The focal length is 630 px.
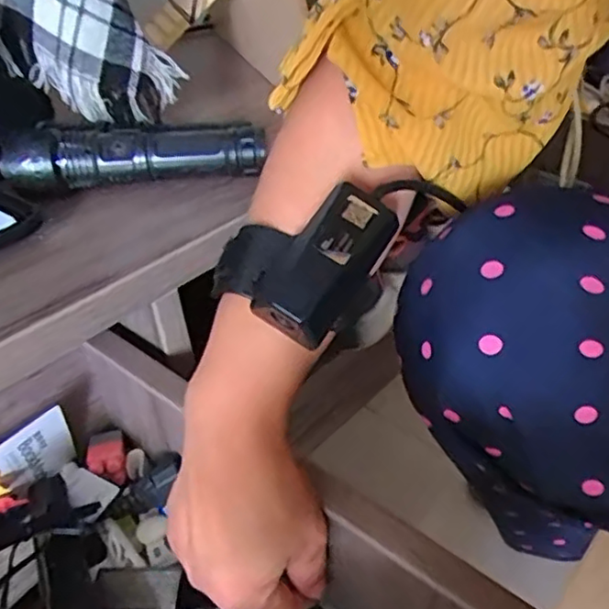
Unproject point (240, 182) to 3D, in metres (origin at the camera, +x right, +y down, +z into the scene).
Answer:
(-0.043, -0.084, 0.448)

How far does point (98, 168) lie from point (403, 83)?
23.1 cm

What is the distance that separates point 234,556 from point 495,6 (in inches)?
10.09

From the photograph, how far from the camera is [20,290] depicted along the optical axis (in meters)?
0.359

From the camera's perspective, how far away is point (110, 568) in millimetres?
400

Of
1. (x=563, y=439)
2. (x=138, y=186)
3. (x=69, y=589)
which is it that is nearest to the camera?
(x=563, y=439)

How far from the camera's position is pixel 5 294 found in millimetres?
357

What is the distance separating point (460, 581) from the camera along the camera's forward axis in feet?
0.913

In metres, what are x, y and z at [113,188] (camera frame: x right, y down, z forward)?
(-0.129, -0.079, 0.447)

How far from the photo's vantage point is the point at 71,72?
1.479 feet

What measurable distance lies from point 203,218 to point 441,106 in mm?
178

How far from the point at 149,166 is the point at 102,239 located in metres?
0.070

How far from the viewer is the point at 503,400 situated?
0.252 meters

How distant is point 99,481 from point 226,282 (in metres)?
0.216

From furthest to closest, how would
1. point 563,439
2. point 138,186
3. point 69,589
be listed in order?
point 138,186, point 69,589, point 563,439

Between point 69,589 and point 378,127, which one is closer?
point 378,127

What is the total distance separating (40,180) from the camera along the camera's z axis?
43.3 centimetres

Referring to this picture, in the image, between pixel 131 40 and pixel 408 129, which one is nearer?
pixel 408 129

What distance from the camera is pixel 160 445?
1.465ft

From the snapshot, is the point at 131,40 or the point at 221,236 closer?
the point at 221,236

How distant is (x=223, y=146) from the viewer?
43.8cm

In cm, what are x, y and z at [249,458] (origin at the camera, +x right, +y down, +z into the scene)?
(-2.4, 6.8, 28.2)

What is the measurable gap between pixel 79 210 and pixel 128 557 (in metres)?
0.224
